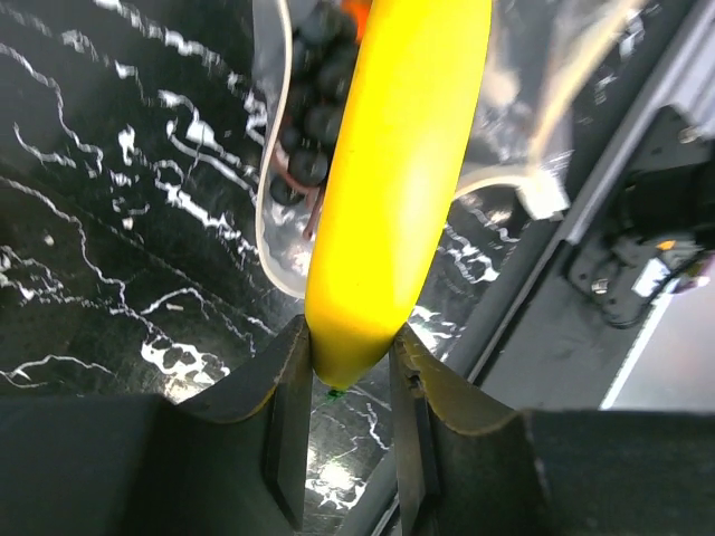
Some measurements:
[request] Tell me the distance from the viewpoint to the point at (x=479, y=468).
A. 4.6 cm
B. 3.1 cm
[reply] A
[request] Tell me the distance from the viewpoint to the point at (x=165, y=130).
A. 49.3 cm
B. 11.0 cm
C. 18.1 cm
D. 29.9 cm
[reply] D
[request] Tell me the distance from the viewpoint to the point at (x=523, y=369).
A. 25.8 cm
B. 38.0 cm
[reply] B
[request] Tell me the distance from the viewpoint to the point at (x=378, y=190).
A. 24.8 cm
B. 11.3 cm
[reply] B
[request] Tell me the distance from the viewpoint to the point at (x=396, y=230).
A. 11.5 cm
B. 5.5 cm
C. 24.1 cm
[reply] A
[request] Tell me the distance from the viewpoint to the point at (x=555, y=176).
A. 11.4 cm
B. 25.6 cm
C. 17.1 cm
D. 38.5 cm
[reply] D
